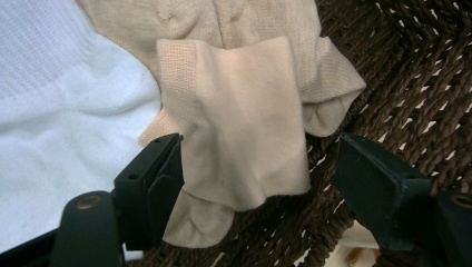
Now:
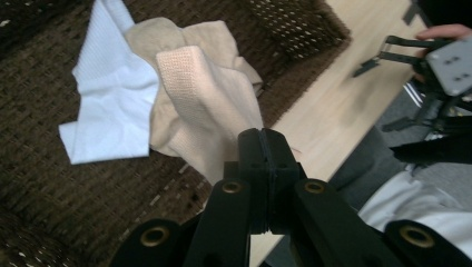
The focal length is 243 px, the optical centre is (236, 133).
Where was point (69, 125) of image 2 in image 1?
out of view
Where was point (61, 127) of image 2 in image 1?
out of view
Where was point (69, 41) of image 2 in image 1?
out of view
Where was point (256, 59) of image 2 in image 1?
[345, 43]
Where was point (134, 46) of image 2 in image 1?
[98, 17]
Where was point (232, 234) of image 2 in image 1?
on the gripper
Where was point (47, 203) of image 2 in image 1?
out of view
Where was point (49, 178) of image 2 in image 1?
out of view
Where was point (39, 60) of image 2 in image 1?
out of view
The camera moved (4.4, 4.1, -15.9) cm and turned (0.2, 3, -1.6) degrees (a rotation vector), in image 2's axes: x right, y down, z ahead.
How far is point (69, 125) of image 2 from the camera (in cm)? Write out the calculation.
Match in image 1: out of view, so can't triangulate
Depth by eye ≈ 26.9 cm
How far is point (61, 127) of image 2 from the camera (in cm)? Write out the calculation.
Match in image 1: out of view, so can't triangulate
Depth by eye ≈ 26.6 cm
